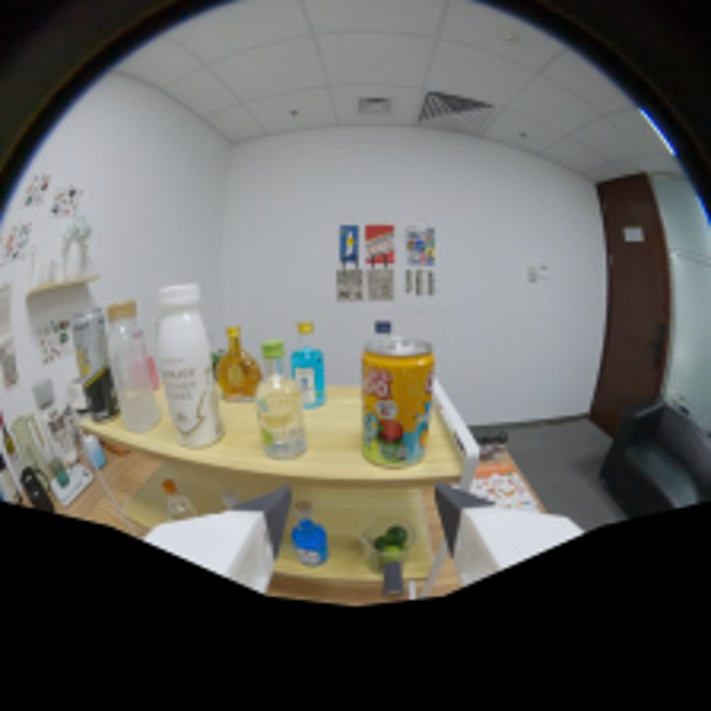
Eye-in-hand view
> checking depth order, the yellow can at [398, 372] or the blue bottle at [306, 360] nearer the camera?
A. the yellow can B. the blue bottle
A. the yellow can
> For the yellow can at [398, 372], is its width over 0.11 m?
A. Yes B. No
B. No
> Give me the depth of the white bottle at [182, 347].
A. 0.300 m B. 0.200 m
B. 0.200 m
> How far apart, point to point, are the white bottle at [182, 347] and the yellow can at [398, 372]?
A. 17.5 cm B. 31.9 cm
A. 17.5 cm
